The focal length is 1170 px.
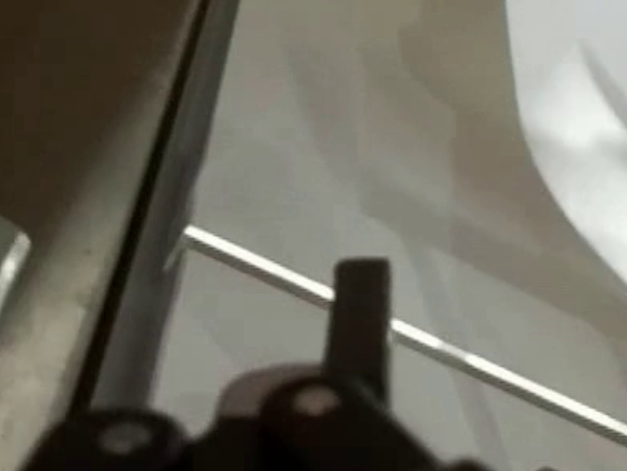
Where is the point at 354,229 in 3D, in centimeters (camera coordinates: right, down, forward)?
(1.4, -0.2, 37.1)

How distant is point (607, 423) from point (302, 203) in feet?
0.38

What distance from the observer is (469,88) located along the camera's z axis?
540mm

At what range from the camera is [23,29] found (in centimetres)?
36.7

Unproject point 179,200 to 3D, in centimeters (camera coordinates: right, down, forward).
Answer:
(-3.8, -1.0, 34.1)

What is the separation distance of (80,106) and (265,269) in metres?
0.07

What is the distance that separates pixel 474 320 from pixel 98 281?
0.422 ft

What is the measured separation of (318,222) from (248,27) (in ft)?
0.41

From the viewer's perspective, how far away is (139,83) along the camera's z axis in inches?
14.93

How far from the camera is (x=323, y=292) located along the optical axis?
33.4cm

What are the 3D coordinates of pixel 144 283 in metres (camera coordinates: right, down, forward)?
(-0.042, 0.012, 0.302)

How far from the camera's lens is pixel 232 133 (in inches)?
14.99

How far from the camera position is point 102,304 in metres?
0.28

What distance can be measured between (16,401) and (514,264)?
0.709 feet

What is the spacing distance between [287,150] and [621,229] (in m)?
0.17

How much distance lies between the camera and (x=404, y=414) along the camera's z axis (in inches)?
12.08

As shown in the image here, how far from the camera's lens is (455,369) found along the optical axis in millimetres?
340

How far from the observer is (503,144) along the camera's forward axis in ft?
1.66
